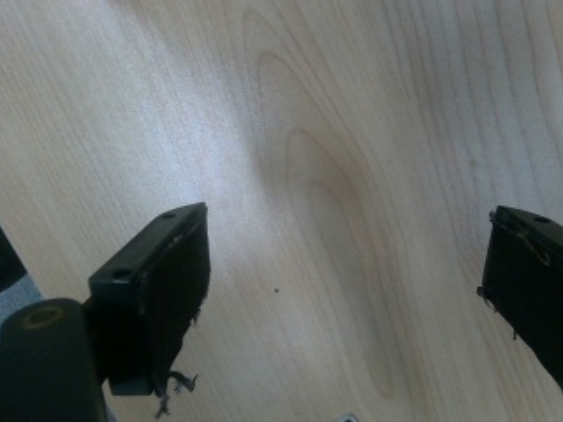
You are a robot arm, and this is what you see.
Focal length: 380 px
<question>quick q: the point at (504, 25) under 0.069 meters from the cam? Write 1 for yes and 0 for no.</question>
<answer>0</answer>
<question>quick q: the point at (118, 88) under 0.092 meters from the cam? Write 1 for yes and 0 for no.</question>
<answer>0</answer>
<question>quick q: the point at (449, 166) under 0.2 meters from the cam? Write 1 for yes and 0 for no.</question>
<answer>1</answer>
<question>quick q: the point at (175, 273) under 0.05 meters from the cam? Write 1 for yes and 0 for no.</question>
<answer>0</answer>
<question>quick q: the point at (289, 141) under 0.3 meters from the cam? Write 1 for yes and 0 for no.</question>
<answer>1</answer>
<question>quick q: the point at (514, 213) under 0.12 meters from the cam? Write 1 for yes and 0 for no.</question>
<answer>1</answer>
